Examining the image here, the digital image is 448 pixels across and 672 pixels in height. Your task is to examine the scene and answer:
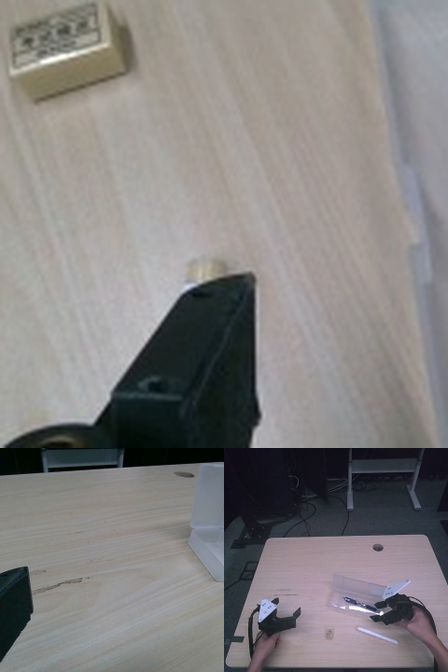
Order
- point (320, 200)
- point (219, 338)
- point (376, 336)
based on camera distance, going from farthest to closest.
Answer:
point (320, 200) > point (376, 336) > point (219, 338)

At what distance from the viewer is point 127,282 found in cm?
19.0

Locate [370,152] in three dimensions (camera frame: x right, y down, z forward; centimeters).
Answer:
(4.1, -2.0, 18.9)

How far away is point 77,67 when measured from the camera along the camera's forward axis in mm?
222

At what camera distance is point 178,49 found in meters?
0.23

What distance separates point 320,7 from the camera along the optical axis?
220mm

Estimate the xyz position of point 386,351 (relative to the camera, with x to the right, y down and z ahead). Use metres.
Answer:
(0.039, 0.031, 0.160)

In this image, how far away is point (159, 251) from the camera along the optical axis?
0.19 meters

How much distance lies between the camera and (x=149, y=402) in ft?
0.23

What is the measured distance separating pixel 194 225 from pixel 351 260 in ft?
0.15

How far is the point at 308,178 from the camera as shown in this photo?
190 millimetres

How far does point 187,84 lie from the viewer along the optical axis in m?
0.22

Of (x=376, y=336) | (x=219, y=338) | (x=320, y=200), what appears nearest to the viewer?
(x=219, y=338)

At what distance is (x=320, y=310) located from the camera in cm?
17.0

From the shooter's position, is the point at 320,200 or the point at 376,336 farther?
the point at 320,200

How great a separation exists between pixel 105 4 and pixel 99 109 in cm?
3.3

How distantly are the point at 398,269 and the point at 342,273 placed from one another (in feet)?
0.05

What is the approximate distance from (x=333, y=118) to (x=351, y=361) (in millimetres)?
73

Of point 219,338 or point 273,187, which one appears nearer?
point 219,338

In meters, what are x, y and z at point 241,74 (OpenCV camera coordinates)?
(0.006, -0.045, 0.215)

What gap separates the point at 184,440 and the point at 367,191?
12.5cm

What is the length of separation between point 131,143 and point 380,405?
0.354ft
